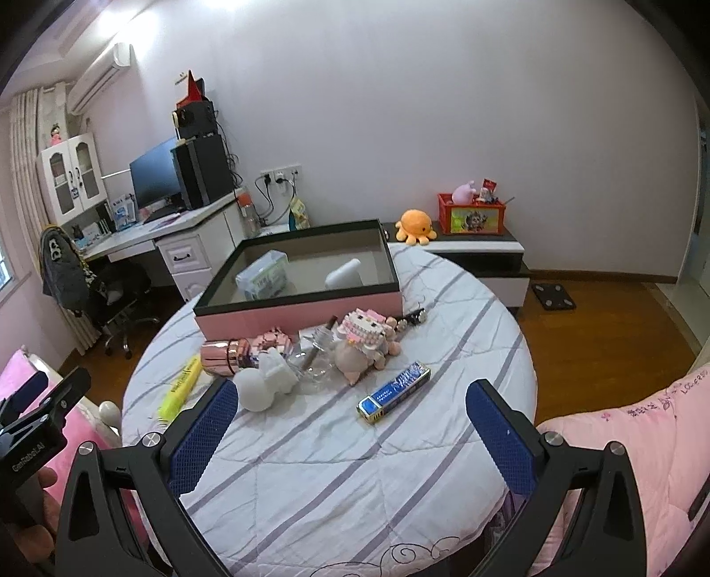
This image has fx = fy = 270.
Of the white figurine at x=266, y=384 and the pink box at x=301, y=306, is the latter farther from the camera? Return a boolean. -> True
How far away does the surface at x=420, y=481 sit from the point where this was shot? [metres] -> 0.182 metres
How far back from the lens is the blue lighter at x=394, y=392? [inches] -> 9.7 inches
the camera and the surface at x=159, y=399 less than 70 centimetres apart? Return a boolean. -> True
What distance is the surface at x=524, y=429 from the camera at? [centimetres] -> 6.8 centimetres
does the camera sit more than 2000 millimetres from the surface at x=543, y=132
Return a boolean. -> False
